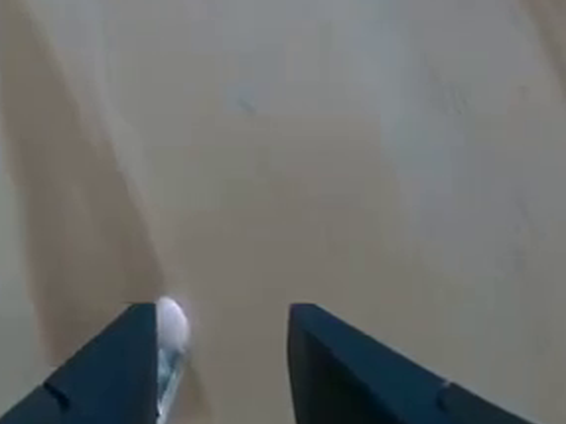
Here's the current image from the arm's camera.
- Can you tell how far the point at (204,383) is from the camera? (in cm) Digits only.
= 12.7
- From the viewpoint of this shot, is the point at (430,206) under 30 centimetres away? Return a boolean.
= True
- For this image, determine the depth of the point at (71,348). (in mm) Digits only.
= 128
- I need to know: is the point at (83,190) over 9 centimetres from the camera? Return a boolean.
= True
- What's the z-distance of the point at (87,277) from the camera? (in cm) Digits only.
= 12.7
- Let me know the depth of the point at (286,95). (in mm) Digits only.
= 125
